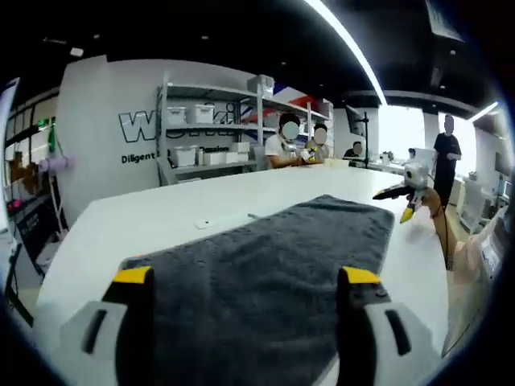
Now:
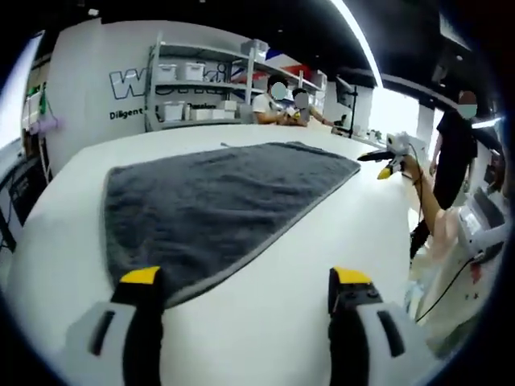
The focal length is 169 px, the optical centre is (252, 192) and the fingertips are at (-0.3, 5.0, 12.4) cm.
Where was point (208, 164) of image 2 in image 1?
[241, 257]
